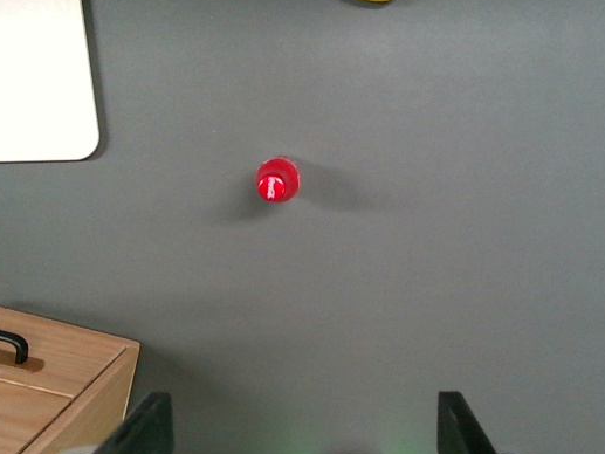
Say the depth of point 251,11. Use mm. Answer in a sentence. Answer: From where the picture was taken, point 251,11 is about 594 mm away.
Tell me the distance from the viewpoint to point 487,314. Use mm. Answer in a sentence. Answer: From where the picture was taken, point 487,314 is about 672 mm away.
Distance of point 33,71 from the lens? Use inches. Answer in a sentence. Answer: Measured from the camera, point 33,71 is 24.0 in away.
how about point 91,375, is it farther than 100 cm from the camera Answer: no
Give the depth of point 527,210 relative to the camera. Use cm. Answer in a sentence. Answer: Relative to the camera, point 527,210 sits at a depth of 64.1 cm.
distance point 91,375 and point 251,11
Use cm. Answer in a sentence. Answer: The 3D distance between point 91,375 and point 251,11 comes to 51.0 cm.
